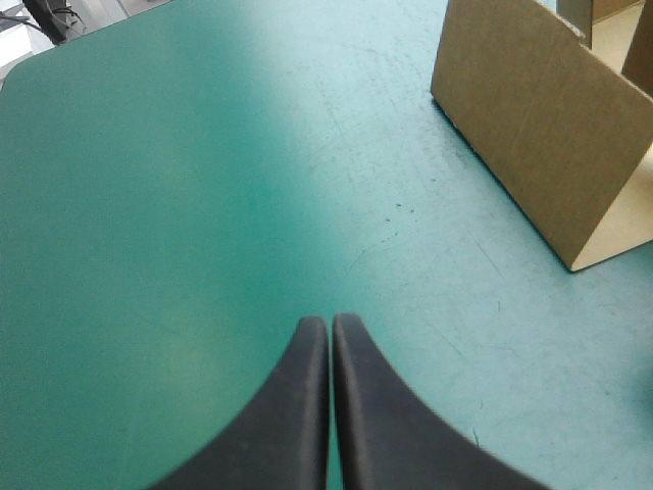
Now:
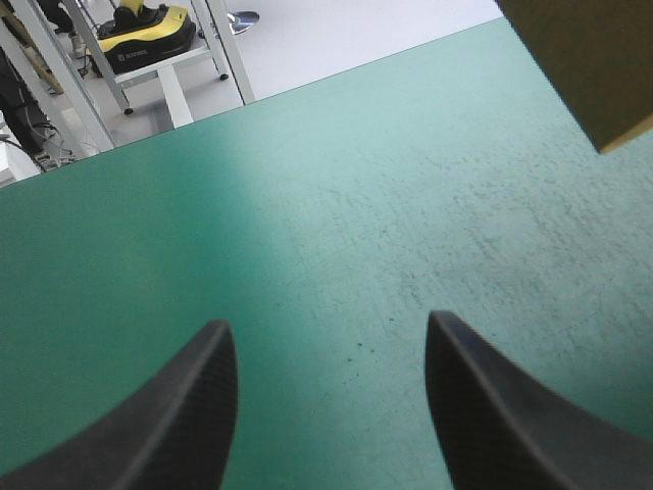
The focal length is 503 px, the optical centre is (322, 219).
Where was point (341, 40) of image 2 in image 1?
out of view
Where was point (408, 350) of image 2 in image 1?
[451, 209]
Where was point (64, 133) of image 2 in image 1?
[86, 18]
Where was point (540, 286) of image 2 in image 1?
hidden
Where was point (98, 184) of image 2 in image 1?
[120, 53]
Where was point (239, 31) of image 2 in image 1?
out of view
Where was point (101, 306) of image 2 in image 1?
[133, 173]
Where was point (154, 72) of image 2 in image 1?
out of view
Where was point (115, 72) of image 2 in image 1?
out of view
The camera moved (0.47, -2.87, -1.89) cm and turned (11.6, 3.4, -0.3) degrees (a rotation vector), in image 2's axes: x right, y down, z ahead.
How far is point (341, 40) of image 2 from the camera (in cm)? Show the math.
Match in image 1: out of view, so can't triangulate
Estimated depth ≈ 275.0 cm
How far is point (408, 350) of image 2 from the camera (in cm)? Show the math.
Match in image 1: (451, 209)
Lens distortion: small
Without the rotation = (451, 209) rotated by (-11.6, -3.4, 0.3) degrees = (421, 312)
Shift in y = 312 − 350 = -38 px
Pixels from centre = 312 − 219 = 93 px
Depth = (focal length × move down − pixels from centre × move ahead) / shift = (503 × (-2.87) − 93 × (-1.89)) / (-38) = (-1443.61 − (-175.77)) / (-38) = -1267.84 / (-38) = 33.4 cm
